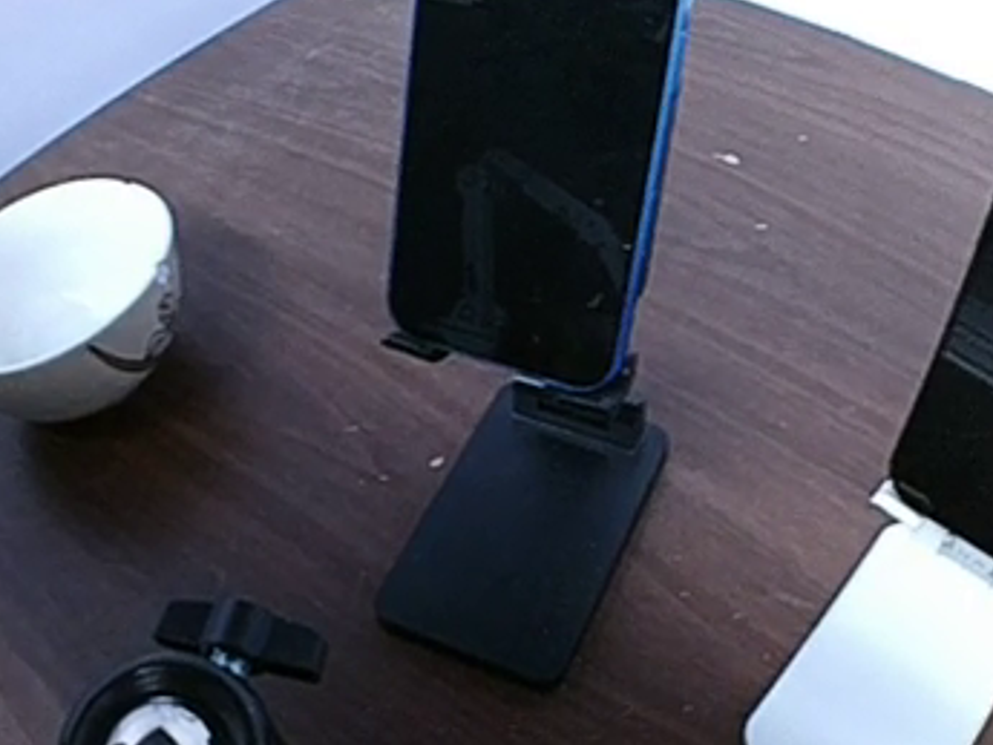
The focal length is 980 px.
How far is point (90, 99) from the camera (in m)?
0.62
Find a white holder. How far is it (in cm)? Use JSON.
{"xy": [870, 723], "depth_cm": 29.0}
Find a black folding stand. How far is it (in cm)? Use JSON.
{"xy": [499, 579], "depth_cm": 33.5}
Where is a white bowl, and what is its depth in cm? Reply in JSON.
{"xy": [50, 303], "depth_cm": 41.8}
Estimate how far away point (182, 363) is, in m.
0.42
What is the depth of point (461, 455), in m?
0.37
